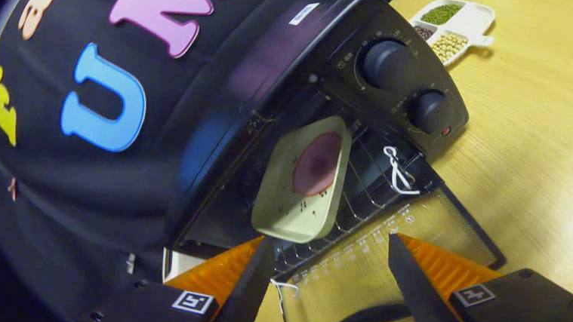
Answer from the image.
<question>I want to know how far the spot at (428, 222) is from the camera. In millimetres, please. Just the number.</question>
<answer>209</answer>
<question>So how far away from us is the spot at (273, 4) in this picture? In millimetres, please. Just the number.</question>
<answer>524</answer>
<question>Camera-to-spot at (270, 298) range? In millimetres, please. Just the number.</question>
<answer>349</answer>
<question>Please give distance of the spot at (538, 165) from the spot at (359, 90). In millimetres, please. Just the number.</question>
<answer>181</answer>
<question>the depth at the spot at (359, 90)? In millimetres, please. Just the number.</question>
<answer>149</answer>
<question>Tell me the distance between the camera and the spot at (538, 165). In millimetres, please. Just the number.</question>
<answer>130</answer>
